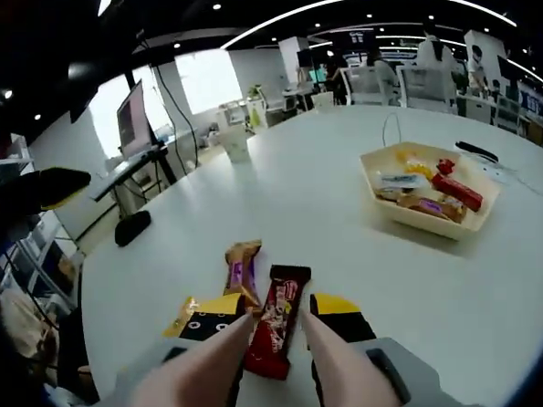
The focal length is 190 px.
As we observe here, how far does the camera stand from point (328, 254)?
17.7cm

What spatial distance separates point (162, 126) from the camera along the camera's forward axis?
12.010 feet

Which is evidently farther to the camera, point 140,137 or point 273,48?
point 273,48

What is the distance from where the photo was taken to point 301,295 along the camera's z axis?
0.14m

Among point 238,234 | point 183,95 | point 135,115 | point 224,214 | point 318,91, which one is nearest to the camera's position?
point 238,234

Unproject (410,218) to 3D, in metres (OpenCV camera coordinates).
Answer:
(0.134, 0.014, 0.152)

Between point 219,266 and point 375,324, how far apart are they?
0.17 m

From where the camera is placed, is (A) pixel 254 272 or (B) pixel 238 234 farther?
(B) pixel 238 234

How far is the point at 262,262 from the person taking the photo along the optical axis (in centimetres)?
19.2

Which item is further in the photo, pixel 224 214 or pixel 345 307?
pixel 224 214

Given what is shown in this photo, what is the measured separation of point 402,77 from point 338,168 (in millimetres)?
1516

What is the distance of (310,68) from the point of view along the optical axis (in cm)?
309.8

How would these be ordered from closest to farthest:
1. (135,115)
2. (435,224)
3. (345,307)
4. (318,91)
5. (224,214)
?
(345,307), (435,224), (224,214), (135,115), (318,91)

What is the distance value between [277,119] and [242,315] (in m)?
3.89

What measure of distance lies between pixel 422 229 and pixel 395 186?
0.216 feet

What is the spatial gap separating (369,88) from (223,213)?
6.334 ft

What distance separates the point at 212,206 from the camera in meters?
0.32

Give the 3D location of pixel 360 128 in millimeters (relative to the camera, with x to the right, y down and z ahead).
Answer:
(250, -213, 473)

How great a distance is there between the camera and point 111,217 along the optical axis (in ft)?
9.12

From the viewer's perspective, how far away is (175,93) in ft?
12.03

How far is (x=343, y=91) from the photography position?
326.4 cm

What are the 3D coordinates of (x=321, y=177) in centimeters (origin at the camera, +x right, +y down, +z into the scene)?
(8.0, -4.2, 30.1)

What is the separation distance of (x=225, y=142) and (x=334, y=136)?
0.27m
